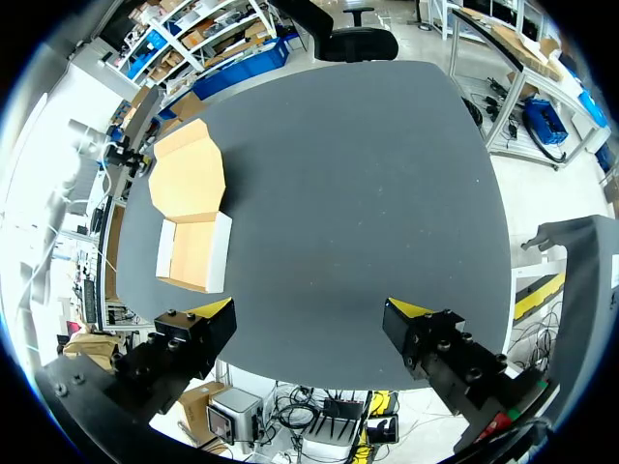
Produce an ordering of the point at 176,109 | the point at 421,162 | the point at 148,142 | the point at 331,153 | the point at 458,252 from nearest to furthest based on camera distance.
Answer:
the point at 458,252 → the point at 421,162 → the point at 331,153 → the point at 176,109 → the point at 148,142

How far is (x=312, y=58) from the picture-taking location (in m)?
1.54

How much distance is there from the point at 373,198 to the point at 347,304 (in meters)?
0.16

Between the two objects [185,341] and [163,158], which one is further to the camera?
[163,158]

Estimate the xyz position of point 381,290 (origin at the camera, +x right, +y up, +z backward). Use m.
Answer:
(0.096, -0.079, -0.260)

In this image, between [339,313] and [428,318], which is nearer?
[428,318]

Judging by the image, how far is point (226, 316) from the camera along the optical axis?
0.10m

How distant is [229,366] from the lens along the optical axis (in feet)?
3.48

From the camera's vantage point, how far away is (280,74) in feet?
5.29

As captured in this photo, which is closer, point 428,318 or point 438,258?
point 428,318

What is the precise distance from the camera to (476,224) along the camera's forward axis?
23.1 centimetres

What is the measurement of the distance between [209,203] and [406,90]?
46.3 cm

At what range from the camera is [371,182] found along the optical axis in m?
0.30

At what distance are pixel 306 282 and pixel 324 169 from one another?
0.610 feet

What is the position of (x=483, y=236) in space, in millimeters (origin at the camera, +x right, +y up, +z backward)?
(256, -6, -224)

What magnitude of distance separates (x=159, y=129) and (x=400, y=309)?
280.2 centimetres

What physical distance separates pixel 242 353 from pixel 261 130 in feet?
1.50

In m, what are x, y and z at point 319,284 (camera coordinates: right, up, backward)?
(0.011, -0.076, -0.289)

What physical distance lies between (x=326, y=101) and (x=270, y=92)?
18.4 centimetres

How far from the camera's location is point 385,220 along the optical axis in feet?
0.92

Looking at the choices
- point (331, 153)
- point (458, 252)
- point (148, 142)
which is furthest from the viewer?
point (148, 142)

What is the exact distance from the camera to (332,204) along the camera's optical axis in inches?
12.29

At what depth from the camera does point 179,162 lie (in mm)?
338
